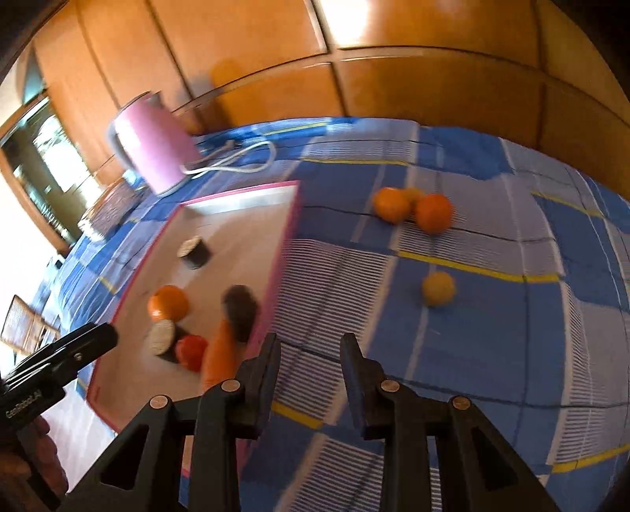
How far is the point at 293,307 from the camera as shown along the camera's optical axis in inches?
7.79

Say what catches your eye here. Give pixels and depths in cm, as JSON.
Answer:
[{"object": "yellow fruit", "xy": [438, 288], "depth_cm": 15.8}]

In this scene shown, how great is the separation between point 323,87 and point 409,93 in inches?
6.38

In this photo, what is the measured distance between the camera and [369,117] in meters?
0.384

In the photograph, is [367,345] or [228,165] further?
[228,165]

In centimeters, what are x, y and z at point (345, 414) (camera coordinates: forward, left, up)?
(13.5, -2.2, -9.0)

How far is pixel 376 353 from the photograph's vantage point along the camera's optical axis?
15.8 centimetres

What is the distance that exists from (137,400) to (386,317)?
24.3cm

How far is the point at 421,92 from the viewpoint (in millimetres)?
298

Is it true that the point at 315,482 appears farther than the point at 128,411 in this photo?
No

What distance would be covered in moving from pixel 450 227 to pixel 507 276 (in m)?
0.077

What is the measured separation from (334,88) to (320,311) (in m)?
0.418

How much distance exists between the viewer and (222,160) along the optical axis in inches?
18.56

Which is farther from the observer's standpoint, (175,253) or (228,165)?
(228,165)

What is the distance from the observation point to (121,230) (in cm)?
44.9

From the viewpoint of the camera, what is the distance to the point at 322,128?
1.376ft

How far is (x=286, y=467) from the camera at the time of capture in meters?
0.120

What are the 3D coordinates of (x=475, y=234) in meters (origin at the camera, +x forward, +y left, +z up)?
(0.196, -0.163, 0.040)
